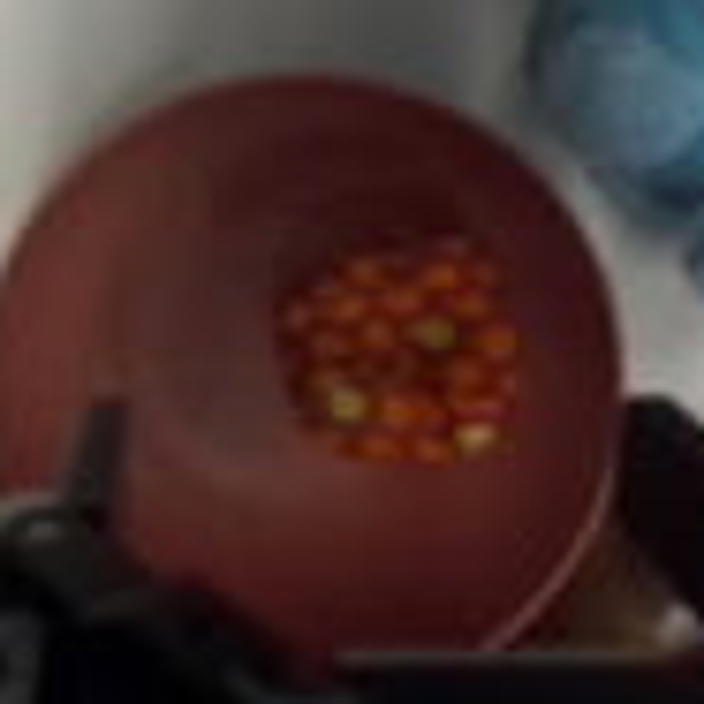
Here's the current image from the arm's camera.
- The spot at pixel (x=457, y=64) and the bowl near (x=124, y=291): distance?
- I'd say 130 mm.
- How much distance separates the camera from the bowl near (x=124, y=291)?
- I'd say 281 mm.
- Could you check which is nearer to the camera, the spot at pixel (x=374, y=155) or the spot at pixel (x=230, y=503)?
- The spot at pixel (x=374, y=155) is nearer.
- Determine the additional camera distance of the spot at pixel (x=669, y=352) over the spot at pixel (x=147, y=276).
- Something like 50 mm.
